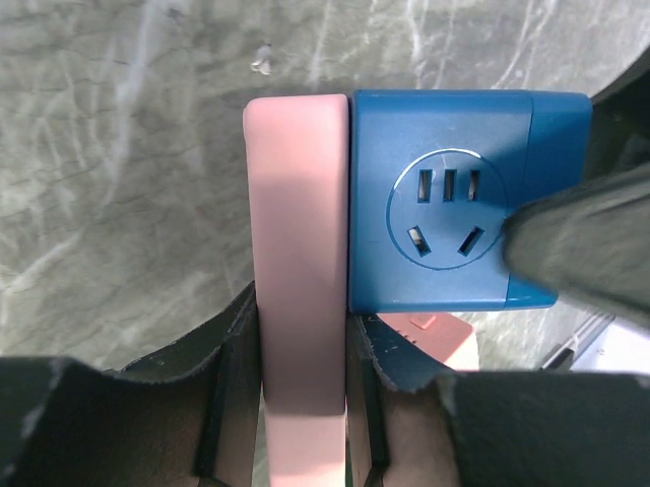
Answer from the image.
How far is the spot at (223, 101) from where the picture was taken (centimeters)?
I'd say 15 cm.

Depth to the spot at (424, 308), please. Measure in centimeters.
It's roughly 11 cm from the lens.

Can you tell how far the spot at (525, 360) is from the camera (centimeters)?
Its depth is about 49 cm.

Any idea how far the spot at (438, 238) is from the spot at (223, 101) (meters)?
~0.10 m

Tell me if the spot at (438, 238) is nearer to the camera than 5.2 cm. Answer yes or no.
No.

